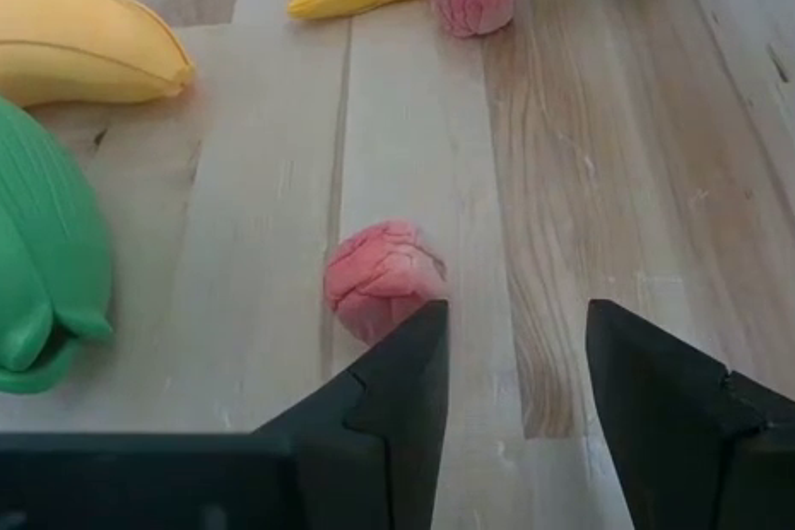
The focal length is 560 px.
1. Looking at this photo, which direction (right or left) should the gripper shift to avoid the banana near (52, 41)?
right
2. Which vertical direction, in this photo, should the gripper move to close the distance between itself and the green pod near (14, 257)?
up
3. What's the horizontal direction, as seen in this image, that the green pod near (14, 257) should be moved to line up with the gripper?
right
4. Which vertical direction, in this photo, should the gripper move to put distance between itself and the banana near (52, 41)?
down
